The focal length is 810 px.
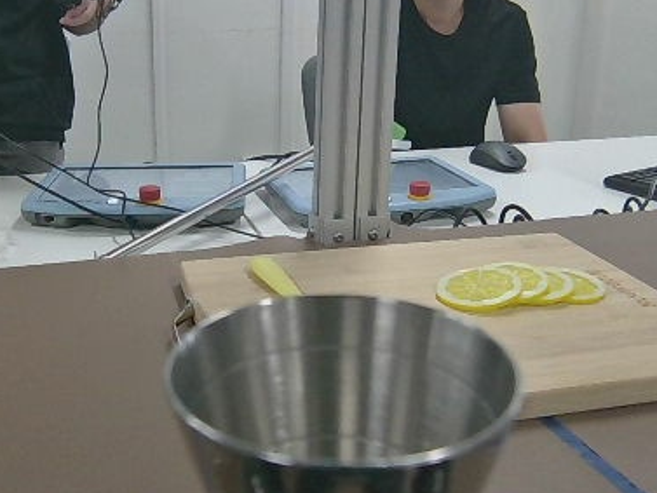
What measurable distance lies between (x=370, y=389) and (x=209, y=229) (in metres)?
0.924

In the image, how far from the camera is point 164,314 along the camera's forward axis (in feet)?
1.876

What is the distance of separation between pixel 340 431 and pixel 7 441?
0.339 meters

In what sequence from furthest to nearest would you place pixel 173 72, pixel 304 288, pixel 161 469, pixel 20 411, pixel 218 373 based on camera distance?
pixel 173 72 → pixel 304 288 → pixel 20 411 → pixel 161 469 → pixel 218 373

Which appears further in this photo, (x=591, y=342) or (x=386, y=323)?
(x=591, y=342)

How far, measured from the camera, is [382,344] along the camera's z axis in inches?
5.30

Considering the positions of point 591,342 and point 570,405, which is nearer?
point 570,405

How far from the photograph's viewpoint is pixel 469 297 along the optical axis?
0.566m

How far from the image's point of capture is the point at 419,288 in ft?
1.929

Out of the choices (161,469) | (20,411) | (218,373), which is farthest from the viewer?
(20,411)

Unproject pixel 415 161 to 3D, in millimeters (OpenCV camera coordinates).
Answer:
(140, -138, 1311)

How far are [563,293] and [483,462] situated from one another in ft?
1.616

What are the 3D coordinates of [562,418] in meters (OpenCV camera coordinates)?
(0.129, 0.095, 0.467)

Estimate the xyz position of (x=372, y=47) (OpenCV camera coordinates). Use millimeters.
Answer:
(35, -161, 655)

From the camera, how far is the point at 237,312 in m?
0.126

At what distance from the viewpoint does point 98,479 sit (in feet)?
1.296

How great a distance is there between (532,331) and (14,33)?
4.065 feet

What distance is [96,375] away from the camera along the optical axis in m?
0.490

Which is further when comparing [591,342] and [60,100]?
[60,100]

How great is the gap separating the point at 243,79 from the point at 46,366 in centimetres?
219.5

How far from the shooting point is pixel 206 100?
2.582 m

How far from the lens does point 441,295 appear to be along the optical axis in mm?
572
